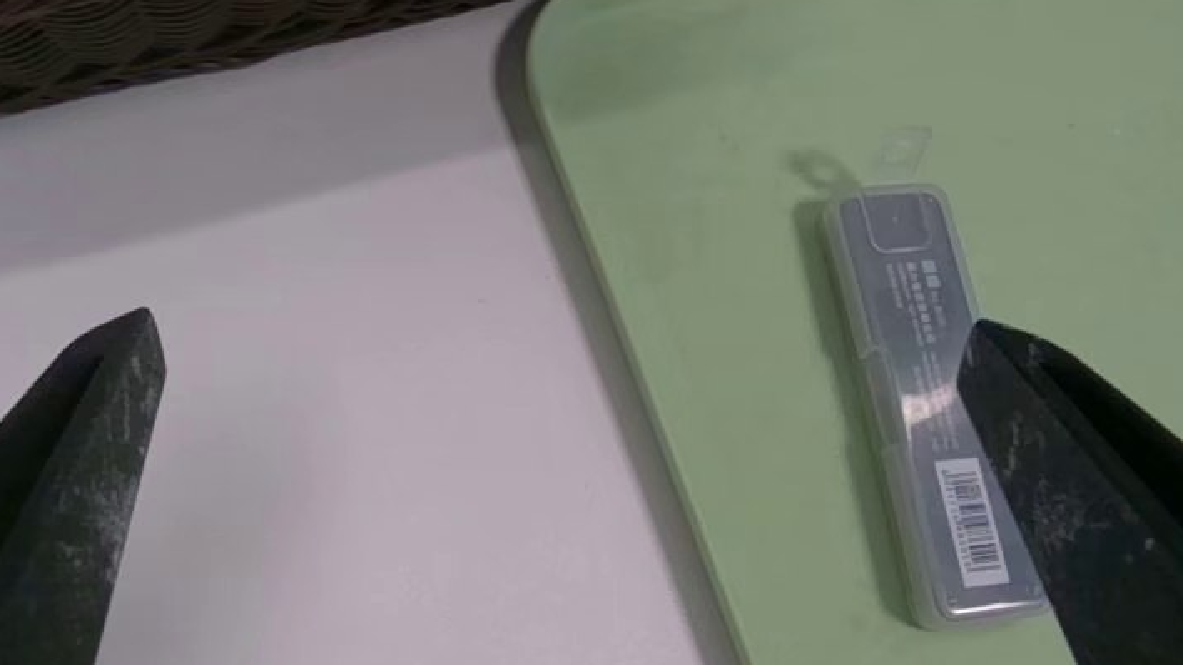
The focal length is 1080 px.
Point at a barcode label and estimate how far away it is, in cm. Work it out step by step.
Position in the image: (979, 550)
Edges: (956, 460), (988, 585)
Span in the image = √((988 − 956)² + (585 − 460)²) = 129 px
Real span ≈ 3.3 cm
Distance = focal length × real span / span in the image = 1080 × 3.3 / 129 = 27.6 cm
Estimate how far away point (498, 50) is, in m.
0.336
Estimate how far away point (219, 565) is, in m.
0.283
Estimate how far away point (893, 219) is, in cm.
31.1
